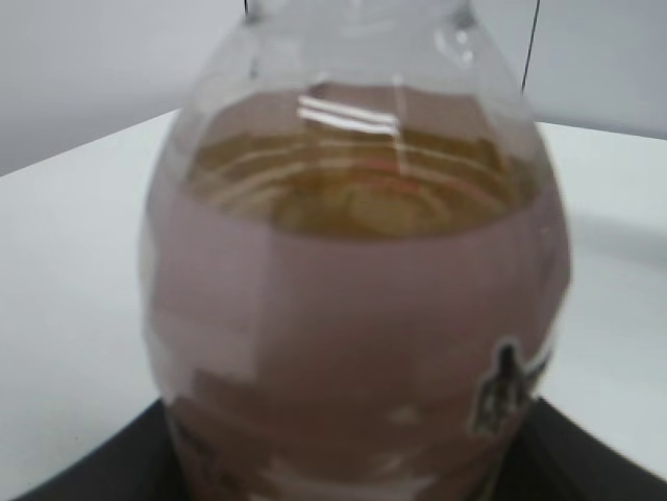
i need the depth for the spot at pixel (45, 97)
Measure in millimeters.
~552mm.
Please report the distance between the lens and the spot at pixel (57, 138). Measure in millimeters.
~575mm.
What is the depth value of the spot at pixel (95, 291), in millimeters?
~307mm.
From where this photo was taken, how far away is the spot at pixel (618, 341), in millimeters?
~274mm.
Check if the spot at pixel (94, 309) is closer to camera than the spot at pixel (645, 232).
Yep.
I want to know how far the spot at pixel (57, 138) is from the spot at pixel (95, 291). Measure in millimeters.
~344mm.
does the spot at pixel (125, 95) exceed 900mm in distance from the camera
Nope.
